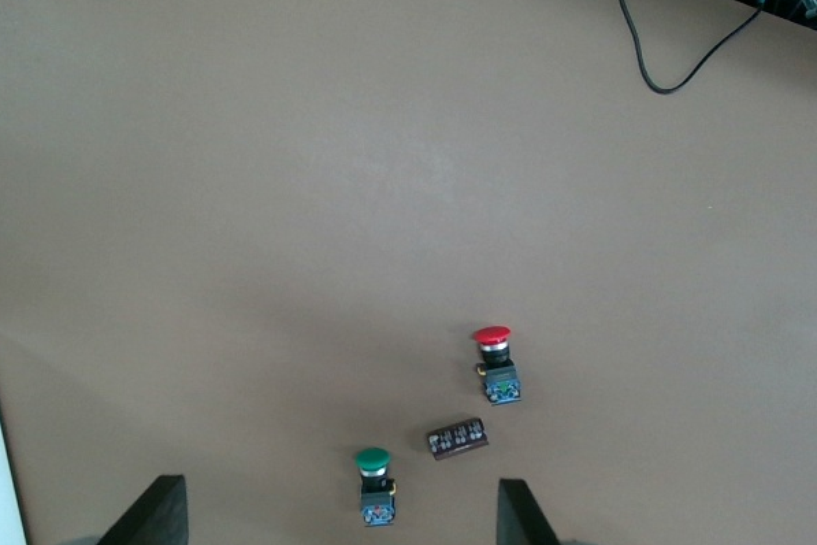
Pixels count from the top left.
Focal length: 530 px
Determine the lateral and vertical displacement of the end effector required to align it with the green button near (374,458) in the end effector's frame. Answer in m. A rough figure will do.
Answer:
right: 0.01 m; down: 0.16 m
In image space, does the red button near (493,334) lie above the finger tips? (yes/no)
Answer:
yes
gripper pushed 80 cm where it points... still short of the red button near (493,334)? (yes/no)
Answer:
no
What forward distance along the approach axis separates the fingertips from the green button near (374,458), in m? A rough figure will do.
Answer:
0.40 m
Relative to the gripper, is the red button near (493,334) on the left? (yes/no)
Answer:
no
